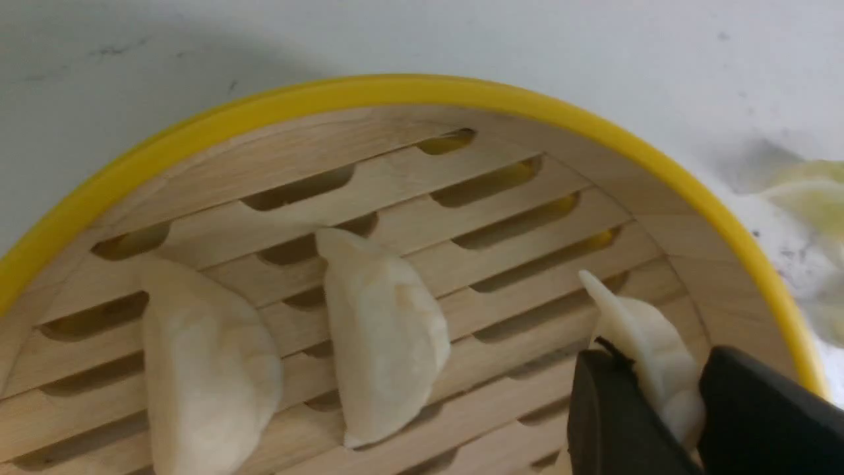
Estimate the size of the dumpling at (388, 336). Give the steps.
True span: about 4.6 cm
Edge pixels: (376, 245), (401, 427)
Span in the image = sqrt((401 - 376)^2 + (427 - 245)^2) = 184 px
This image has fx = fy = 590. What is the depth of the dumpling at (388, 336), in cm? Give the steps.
Depth = focal length * true span / span in the image = 590 * 4.6 / 184 = 14.8 cm
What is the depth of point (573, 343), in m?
0.178
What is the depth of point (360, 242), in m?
0.155
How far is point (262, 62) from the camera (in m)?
0.183
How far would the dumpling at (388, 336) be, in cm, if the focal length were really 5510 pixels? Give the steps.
Depth = focal length * true span / span in the image = 5510 * 4.6 / 184 = 137.7 cm
